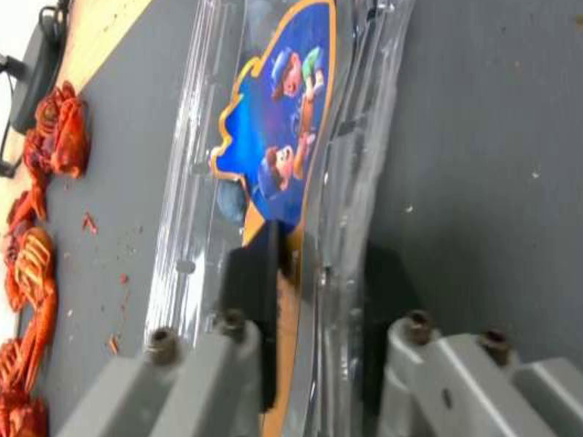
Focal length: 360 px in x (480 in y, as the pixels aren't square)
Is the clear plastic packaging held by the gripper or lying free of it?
The packaging is positioned between the jaws of the gripper.

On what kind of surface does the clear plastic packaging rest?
It rests on a dark grey, flat surface.

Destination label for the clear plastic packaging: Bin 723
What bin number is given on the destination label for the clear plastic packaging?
Bin 723

I want to know how far the spot at (129, 261) is from the camera. Use cm.
Approx. 24.0 cm

What's the depth to the point at pixel (277, 114) (cm)?
Approx. 14.1 cm

Depth of the spot at (145, 144) from the viewer (cm)?
Approx. 26.0 cm

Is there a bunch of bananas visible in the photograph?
No, there is not.

